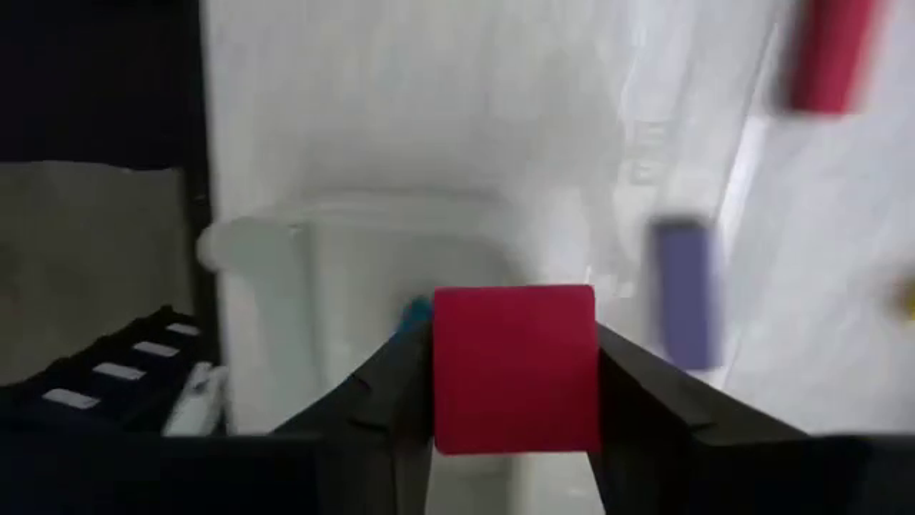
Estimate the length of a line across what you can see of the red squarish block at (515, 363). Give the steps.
Physical size ≈ 2.9 cm
Edge pixels: (514, 288), (518, 451)
Apparent size = √((518 - 514)² + (451 - 288)²) = 163 px
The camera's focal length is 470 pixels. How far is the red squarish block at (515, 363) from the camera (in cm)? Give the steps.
Depth = focal length × physical size / apparent size = 470 × 2.9 / 163 = 8.4 cm
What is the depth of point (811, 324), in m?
0.23
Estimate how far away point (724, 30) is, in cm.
19.5
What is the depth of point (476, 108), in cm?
22.8
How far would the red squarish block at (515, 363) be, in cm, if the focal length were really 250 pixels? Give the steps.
Depth = focal length × physical size / apparent size = 250 × 2.9 / 163 = 4.4 cm
